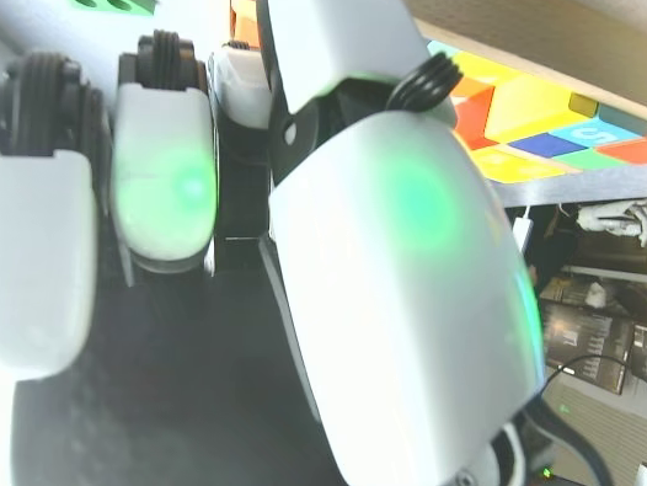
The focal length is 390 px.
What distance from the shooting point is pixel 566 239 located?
131.6 centimetres

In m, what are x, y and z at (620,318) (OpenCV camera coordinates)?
(1.244, 0.314, 1.619)

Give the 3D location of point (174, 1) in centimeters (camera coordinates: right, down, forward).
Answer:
(-7.8, -12.7, 20.0)

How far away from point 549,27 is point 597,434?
204.6cm

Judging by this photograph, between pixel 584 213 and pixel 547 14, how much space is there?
39.42 inches

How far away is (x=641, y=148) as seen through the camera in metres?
0.184

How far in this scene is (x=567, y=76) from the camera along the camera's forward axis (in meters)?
0.151

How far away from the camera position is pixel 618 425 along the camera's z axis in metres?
1.572

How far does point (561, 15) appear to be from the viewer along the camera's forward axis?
15.0 centimetres

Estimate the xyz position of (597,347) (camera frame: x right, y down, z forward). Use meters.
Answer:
(1.192, 0.455, 1.686)

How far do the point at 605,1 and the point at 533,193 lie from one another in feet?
1.132

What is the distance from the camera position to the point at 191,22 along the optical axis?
0.707ft

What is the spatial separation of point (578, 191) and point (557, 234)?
1040 mm

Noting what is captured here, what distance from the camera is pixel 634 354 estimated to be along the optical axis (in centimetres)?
155.3

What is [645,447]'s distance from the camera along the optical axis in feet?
4.843

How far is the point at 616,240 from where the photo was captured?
1.471 m
